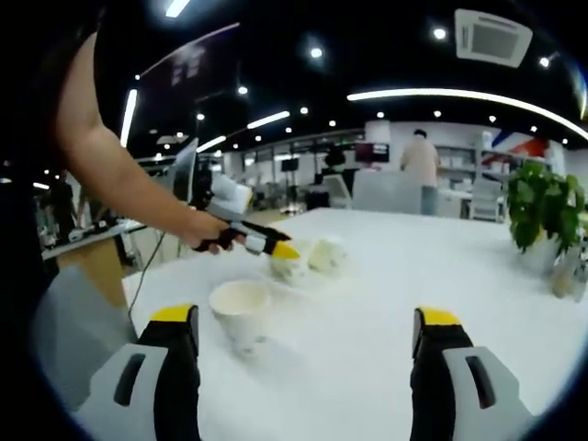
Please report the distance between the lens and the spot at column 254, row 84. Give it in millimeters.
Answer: ~2872 millimeters
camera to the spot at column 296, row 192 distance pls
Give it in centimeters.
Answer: ~599.5 centimeters
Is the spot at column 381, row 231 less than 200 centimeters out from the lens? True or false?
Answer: true
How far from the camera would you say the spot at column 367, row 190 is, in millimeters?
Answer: ~1186 millimeters
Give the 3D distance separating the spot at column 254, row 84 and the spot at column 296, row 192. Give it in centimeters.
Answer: ~358.5 centimeters
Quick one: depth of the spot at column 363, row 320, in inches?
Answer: ~10.9 inches
